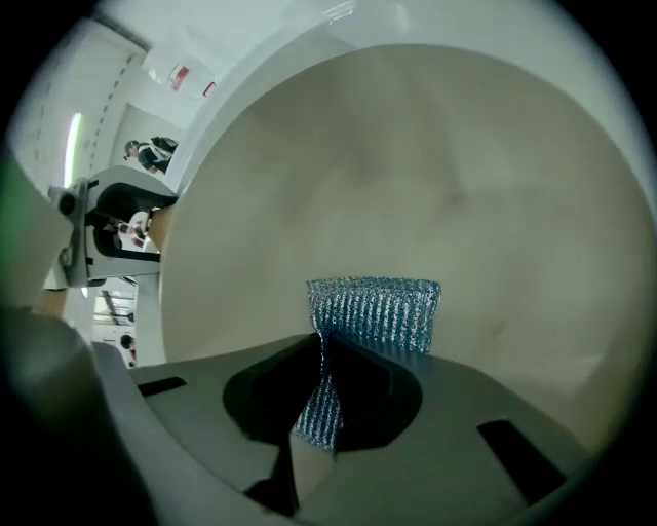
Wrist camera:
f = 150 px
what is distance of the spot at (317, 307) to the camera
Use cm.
11.4 cm.

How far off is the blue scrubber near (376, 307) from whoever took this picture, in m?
0.105 m.

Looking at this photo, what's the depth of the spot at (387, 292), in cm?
10.4 cm.

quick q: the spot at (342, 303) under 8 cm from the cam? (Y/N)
N.

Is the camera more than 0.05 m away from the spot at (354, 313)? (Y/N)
Y.

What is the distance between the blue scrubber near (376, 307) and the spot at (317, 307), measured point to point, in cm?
4.3 cm.

